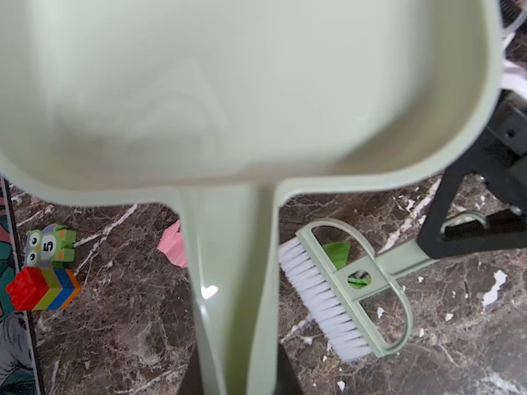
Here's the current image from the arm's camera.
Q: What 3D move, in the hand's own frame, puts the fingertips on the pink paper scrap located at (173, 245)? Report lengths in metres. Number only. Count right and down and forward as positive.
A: -0.074, 0.185, 0.272
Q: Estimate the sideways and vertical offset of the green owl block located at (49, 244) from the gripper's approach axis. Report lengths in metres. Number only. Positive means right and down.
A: -0.243, 0.214
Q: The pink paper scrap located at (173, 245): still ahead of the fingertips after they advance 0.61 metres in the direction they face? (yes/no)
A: no
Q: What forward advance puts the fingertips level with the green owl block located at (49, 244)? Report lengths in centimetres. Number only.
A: 31.2
